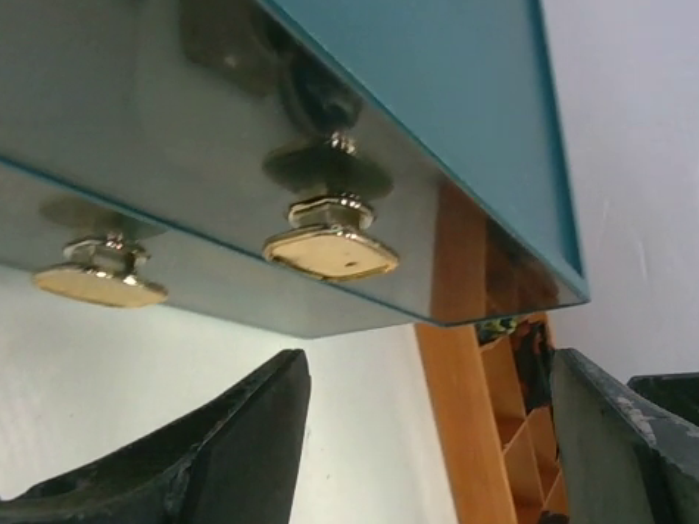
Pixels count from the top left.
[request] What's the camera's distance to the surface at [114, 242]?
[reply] Around 20.0 centimeters
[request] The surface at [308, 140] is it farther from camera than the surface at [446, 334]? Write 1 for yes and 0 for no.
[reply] 0
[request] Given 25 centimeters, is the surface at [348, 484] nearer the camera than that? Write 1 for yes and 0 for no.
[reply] 0
